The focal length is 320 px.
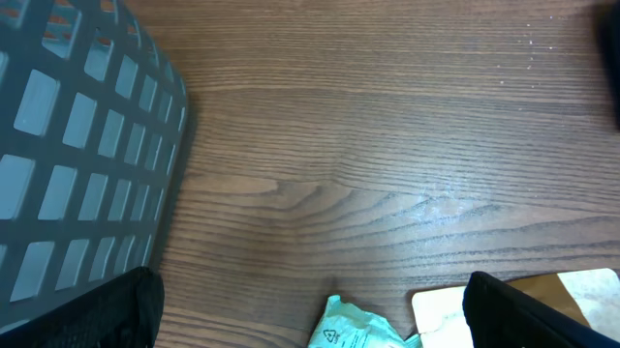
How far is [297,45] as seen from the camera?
0.999 feet

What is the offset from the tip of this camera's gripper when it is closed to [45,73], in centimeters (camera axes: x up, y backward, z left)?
(7.7, -3.7, 11.2)

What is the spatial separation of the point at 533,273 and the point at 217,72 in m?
0.327

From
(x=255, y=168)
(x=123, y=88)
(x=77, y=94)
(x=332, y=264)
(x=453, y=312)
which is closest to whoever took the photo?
(x=77, y=94)

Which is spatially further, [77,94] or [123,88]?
[123,88]

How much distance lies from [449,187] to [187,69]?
273 millimetres

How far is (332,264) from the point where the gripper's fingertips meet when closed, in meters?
0.176

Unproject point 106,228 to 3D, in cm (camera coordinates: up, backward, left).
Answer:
(-3.2, -18.6, 12.2)

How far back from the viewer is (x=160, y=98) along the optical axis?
0.223 meters

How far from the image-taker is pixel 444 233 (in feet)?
0.845

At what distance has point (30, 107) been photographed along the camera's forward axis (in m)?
0.129

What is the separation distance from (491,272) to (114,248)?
0.274m

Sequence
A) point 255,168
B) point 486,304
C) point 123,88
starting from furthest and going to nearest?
1. point 255,168
2. point 123,88
3. point 486,304

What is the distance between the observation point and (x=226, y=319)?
268 millimetres

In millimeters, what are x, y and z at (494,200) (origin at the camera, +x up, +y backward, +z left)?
(-21, -257, -151)

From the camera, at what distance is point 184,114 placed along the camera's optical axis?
10.30 inches

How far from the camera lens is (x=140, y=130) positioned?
0.206 meters

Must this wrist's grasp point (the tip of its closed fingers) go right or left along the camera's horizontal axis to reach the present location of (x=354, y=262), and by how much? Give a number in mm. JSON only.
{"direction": "right", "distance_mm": 37}

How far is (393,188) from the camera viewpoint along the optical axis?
26.9 centimetres

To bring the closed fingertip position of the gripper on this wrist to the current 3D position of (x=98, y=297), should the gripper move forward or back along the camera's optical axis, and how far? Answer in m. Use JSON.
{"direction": "back", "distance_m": 0.023}

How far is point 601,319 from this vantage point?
230mm

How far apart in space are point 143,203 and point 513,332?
223mm

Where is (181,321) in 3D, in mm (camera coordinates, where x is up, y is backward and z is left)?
(-128, -272, 112)

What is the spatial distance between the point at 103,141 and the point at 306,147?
159 mm

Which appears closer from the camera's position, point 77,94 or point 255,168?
point 77,94

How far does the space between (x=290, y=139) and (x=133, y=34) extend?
0.472 ft

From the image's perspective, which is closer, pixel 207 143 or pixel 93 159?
pixel 93 159
